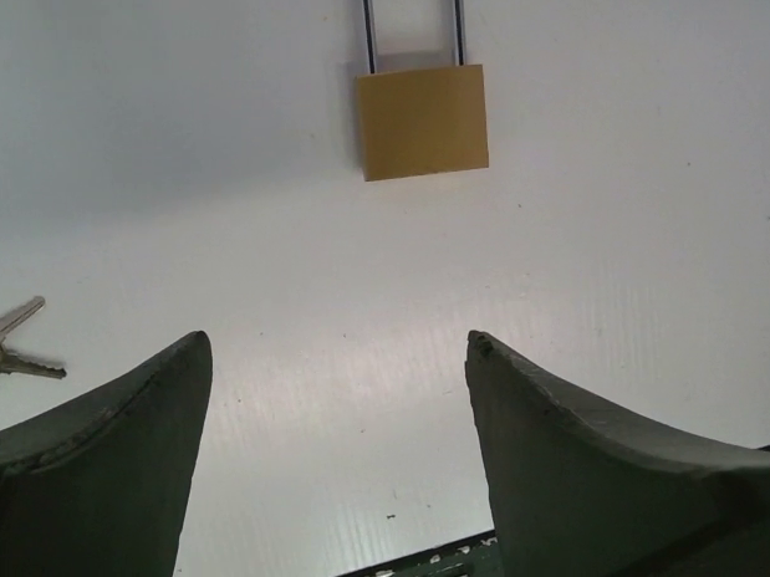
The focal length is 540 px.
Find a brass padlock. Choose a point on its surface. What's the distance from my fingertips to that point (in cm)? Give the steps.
Where the fingertips would meet: at (337, 344), depth ≈ 14.9 cm
Brass padlock: at (423, 110), depth ≈ 23.1 cm
Forward = object depth - fingertip depth = 23.1 - 14.9 = 8.2 cm
Right of the fingertips ≈ 3.6 cm
Down from the fingertips ≈ -9.1 cm
Distance = sqrt(forward^2 + right^2 + down^2) = sqrt(8.2^2 + 3.6^2 + (-9.1)^2) = 12.8 cm
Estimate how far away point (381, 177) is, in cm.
23.5
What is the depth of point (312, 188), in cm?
24.5
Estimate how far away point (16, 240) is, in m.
0.232
